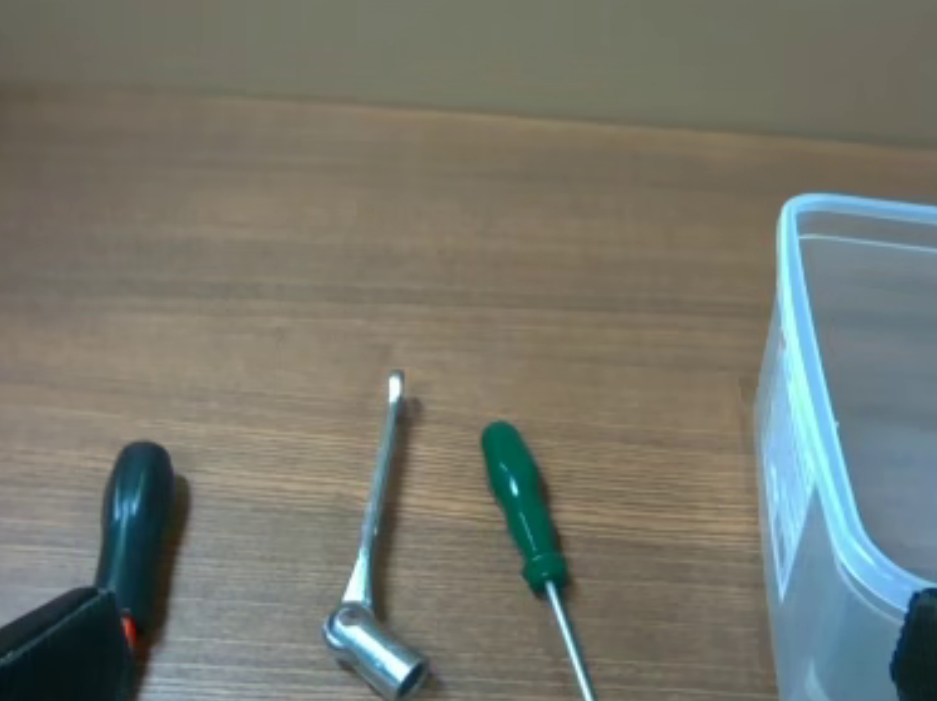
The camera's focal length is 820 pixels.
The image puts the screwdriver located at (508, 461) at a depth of thirty-one centimetres.
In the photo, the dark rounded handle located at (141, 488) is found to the left of the gripper.
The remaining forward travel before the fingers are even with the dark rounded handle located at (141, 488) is sixteen centimetres.
